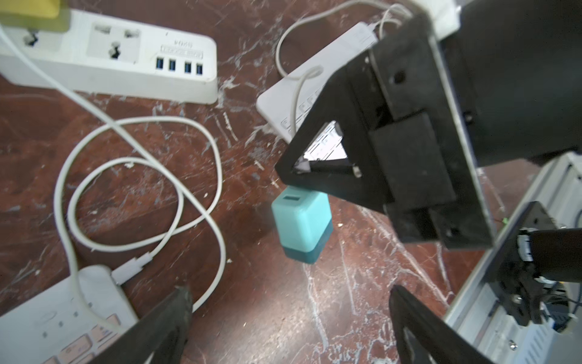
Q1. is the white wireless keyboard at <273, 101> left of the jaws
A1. yes

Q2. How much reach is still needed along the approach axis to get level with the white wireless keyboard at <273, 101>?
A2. 185 millimeters.

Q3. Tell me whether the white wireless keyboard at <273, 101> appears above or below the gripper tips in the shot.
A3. Above.

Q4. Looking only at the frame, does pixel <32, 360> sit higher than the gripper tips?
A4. No.

